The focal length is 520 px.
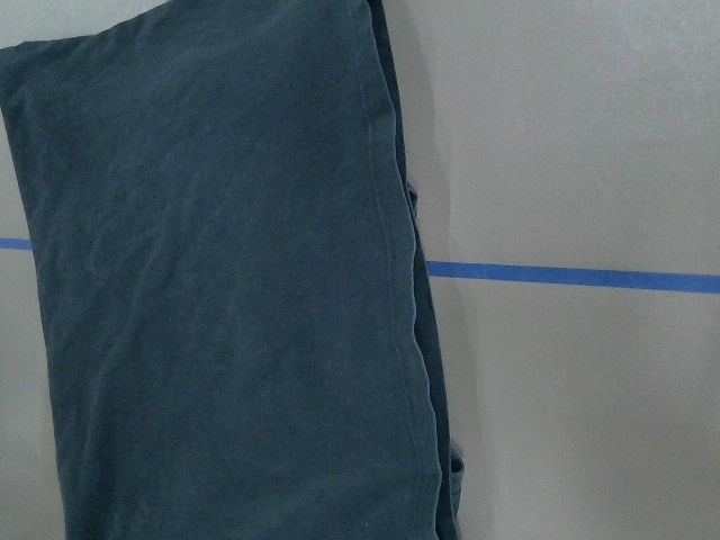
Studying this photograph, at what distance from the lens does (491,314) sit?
1.065ft

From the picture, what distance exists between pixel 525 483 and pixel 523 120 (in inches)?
8.71

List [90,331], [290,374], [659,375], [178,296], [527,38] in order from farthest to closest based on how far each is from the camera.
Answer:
[90,331], [178,296], [290,374], [527,38], [659,375]

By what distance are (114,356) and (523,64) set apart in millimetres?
381

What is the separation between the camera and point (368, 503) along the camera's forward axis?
0.347 m

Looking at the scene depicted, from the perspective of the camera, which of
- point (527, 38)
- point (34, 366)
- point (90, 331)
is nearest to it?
point (527, 38)

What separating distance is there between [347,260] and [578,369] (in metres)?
0.159

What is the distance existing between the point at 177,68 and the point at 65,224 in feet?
0.554

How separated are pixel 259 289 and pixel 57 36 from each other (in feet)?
1.019

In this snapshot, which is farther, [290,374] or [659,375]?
[290,374]

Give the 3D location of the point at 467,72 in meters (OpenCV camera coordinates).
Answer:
(0.067, -0.124, 0.331)

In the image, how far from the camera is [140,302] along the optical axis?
16.69 inches

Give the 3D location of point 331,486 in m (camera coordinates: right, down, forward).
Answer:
(-0.021, 0.151, 0.360)

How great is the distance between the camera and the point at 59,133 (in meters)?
0.457

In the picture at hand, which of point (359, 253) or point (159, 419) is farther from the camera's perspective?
point (159, 419)

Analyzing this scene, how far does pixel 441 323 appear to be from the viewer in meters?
0.337

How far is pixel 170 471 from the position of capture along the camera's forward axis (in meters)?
0.413

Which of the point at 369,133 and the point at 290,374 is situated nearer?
the point at 369,133

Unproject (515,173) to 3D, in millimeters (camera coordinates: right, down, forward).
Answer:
(95, -58, 320)

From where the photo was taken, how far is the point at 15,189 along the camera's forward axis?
48.2cm

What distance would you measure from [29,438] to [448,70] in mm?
481

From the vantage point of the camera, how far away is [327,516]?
0.361m

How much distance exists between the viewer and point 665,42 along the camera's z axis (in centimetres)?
29.1
